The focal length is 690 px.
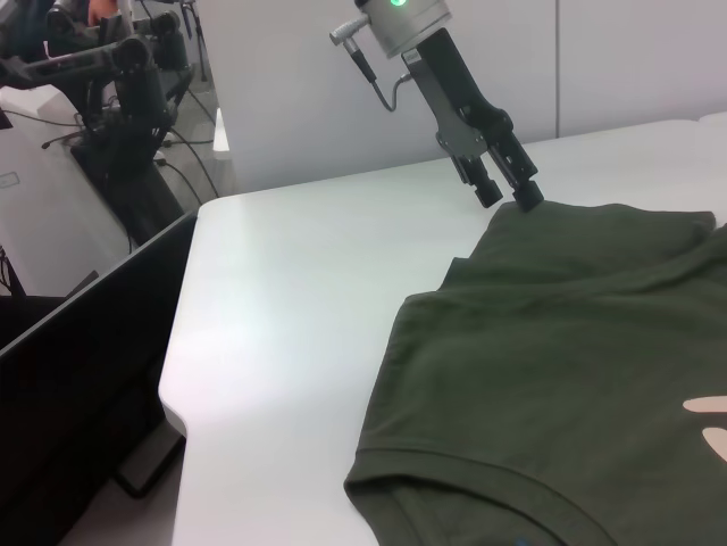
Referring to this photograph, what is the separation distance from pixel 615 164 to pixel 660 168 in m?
0.047

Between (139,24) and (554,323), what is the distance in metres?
1.499

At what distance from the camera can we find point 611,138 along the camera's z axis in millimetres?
801

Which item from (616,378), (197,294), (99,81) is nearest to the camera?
(616,378)

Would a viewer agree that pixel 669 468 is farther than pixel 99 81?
No

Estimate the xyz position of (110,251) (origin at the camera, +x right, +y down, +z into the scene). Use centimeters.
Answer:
(-64.3, -6.0, 171.4)

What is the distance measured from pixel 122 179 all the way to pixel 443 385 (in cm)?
140.4

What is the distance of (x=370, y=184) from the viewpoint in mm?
775

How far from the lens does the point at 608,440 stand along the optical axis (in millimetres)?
369

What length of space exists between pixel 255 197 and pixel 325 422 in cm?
42.4

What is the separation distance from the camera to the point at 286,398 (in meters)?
0.443

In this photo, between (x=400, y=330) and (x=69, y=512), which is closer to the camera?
(x=400, y=330)

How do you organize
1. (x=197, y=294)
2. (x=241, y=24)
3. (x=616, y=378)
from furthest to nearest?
(x=241, y=24) > (x=197, y=294) > (x=616, y=378)

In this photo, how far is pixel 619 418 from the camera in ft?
1.257

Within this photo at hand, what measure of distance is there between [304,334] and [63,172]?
1323 millimetres

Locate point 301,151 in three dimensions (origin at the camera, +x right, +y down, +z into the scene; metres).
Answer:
(-0.082, -0.147, 0.816)

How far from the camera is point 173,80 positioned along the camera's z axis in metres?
1.730

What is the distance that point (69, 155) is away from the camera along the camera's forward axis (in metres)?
1.598

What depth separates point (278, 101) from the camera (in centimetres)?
78.6

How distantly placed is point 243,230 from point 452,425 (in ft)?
1.248

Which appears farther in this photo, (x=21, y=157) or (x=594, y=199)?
(x=21, y=157)

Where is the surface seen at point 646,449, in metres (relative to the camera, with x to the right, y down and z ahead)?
(0.143, 0.090, 0.359)

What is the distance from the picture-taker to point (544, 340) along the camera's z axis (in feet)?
1.492
